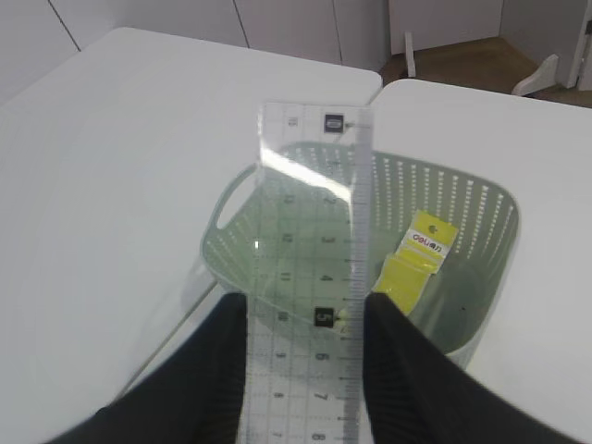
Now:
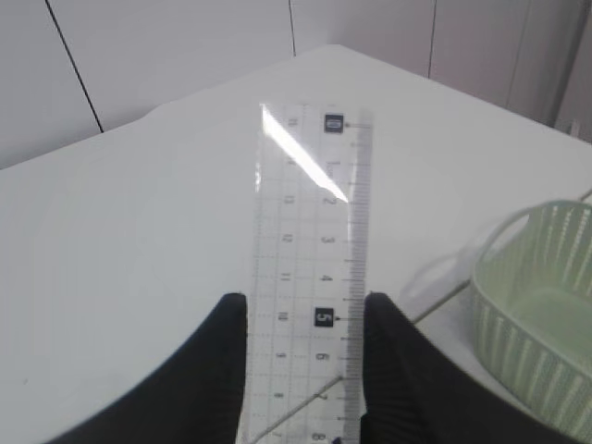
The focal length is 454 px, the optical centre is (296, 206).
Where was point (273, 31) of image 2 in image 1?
[39, 30]
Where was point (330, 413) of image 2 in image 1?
moved
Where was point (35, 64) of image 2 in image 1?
out of view
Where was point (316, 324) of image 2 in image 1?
moved
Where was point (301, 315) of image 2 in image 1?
moved
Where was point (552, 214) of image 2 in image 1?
hidden
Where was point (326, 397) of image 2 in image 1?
moved
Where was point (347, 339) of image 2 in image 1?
moved
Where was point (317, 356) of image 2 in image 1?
moved
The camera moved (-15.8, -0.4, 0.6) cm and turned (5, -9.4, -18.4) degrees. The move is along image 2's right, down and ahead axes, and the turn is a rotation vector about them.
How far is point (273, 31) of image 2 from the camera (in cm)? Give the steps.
Same point in image 1: (39, 30)
Lens distortion: small
With the camera's turn undone = (39, 30) rotated by (-5, 9.4, 18.4) degrees = (190, 30)
Shift in x = 190 - 273 = -83 px
Pixels from centre = 190 - 296 = -106 px
Depth = (focal length · move right - pixels from centre · move ahead) / shift = (454 · (-15.8) - (-106) · 0.6) / (-83) = (-7173.2 - (-63.6)) / (-83) = -7109.6 / (-83) = 85.7 cm
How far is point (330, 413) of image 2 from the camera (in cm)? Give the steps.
Same point in image 1: it moved, so can't triangulate
Depth ≈ 12.0 cm
